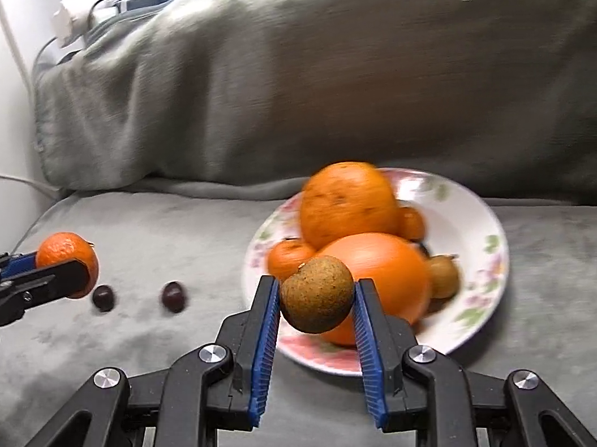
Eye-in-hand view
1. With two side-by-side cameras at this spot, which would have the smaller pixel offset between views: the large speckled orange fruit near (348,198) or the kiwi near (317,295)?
the large speckled orange fruit
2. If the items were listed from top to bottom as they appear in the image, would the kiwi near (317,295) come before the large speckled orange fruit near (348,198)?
no
